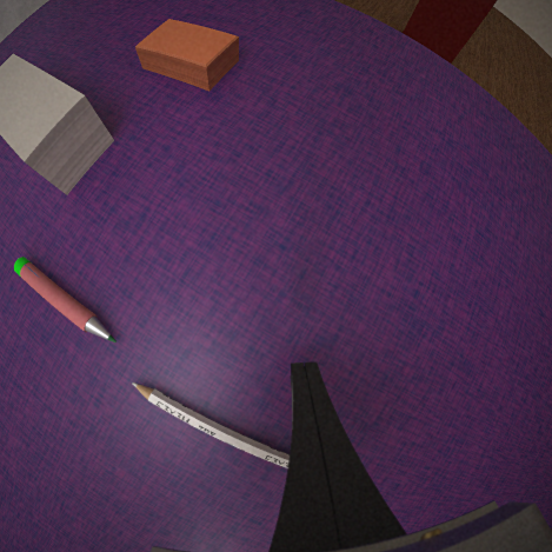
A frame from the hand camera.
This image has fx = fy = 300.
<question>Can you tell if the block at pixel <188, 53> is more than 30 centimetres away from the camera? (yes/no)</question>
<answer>no</answer>
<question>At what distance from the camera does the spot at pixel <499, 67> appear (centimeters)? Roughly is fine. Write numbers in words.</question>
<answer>one hundred forty-eight centimetres</answer>
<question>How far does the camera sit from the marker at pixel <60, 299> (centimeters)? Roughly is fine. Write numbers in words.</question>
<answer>thirteen centimetres</answer>
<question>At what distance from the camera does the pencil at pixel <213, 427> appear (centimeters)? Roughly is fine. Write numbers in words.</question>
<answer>thirteen centimetres</answer>
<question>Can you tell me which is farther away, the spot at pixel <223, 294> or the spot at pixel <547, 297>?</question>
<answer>the spot at pixel <547, 297></answer>
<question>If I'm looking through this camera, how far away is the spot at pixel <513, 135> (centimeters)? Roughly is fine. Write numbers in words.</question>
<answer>twenty centimetres</answer>
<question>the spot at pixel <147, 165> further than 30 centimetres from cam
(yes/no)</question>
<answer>no</answer>
